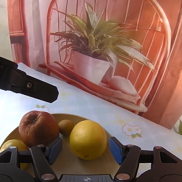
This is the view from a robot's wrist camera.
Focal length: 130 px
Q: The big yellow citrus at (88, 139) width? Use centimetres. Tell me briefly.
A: The big yellow citrus at (88, 139): about 5.5 centimetres.
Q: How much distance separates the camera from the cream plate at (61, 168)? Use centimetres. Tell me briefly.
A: Estimated at 17.7 centimetres.
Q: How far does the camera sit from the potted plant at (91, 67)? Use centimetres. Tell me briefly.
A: The depth is 37.5 centimetres.
